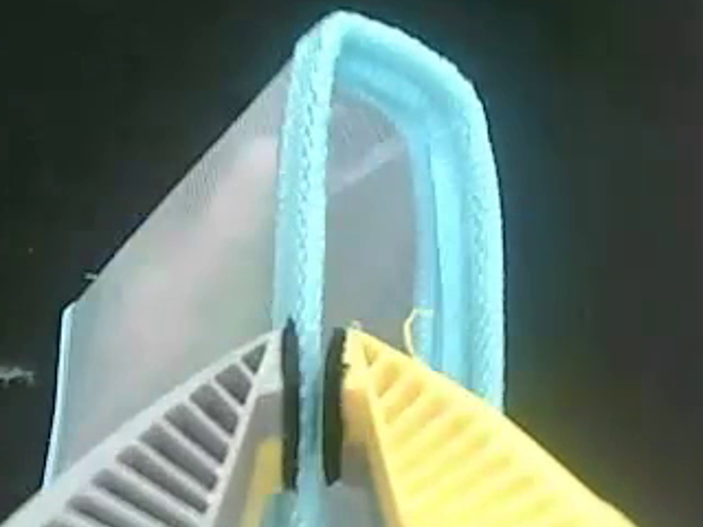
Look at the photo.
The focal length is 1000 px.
- Depth of the surface at x=697, y=310 minus depth of the surface at x=405, y=396? In m, please. Answer in JSON.
- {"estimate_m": 0.348}
- Depth of the surface at x=627, y=200 minus depth of the surface at x=238, y=49? In m, please. Answer in JSON.
- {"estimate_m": 0.084}
- Depth of the surface at x=622, y=429 minus depth of the surface at x=414, y=429? In m, please. Answer in JSON.
- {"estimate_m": 0.314}
- How far back from the lens is the surface at x=190, y=451? In m, please. Answer in JSON.
- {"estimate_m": 0.110}
